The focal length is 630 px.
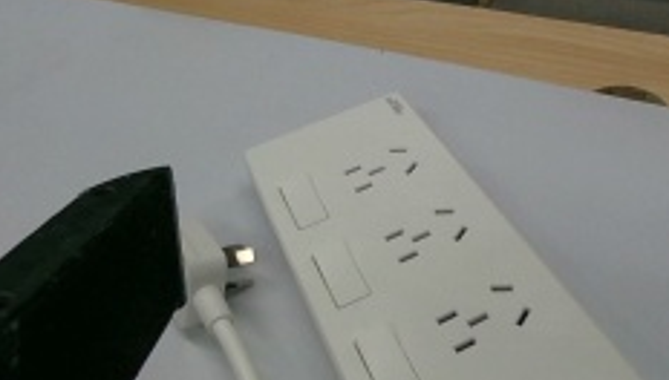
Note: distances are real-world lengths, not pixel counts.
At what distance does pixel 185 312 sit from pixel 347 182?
85mm

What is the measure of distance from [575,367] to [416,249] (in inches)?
2.90

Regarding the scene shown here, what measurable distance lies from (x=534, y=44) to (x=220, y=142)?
0.213 meters

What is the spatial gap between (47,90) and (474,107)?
28.1cm

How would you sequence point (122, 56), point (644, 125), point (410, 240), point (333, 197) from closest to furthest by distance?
point (410, 240), point (333, 197), point (644, 125), point (122, 56)

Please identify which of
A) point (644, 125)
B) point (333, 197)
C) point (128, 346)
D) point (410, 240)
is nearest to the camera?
point (128, 346)

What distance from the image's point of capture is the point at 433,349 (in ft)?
0.707

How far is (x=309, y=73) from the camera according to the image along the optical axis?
1.275 ft

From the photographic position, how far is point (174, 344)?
26.9cm

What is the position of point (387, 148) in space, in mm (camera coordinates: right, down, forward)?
(25, -20, 291)

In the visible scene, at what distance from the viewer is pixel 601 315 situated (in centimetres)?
23.8

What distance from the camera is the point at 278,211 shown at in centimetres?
27.6

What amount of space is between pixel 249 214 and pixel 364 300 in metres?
0.099

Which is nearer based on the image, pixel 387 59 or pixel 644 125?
pixel 644 125

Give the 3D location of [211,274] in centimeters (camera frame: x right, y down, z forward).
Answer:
(-4.7, 3.3, 25.2)

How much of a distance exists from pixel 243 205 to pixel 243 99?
0.292 feet

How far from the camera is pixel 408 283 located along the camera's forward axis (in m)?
0.236

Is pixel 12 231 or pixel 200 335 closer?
pixel 200 335

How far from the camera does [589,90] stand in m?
0.330

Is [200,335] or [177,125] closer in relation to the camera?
[200,335]

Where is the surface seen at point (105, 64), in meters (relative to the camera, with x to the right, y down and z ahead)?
(-0.155, -0.086, 0.440)

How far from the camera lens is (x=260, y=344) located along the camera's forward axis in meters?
0.261

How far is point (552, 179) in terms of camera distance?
29.0 centimetres
